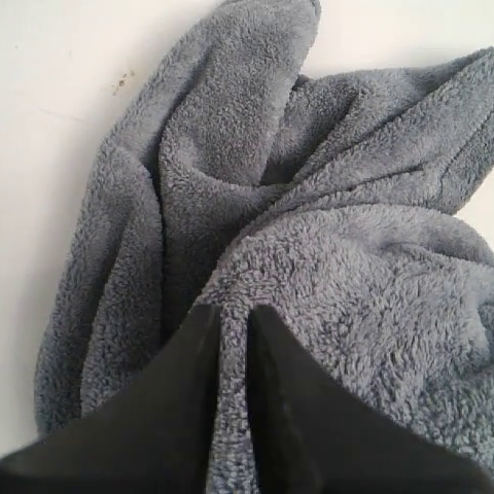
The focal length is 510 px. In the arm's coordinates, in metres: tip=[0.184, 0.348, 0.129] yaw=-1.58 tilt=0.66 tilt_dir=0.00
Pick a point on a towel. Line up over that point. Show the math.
Towel: pixel (252, 182)
Spot straight below the gripper: (224, 378)
Gap right in the image: about 0.013 m
Gap up in the image: about 0.102 m
Image right, in the arm's axes = (cos(yaw), sin(yaw)) = (cos(-1.58), sin(-1.58)) = (-0.009, -1.000)
Image up, in the arm's axes = (-sin(yaw), cos(yaw)) = (1.000, -0.009)
Move = gap right * image right + gap up * image up = 0.013 * (-0.009, -1.000) + 0.102 * (1.000, -0.009) = (0.102, -0.014) m
New position = tip + move = (0.184, 0.348) + (0.102, -0.014) = (0.286, 0.334) m
Distance to move = sqrt(0.102^2 + (-0.014)^2) = 0.103 m
Lined up already (within 0.02 m)? 0.103 >= 0.02, so no
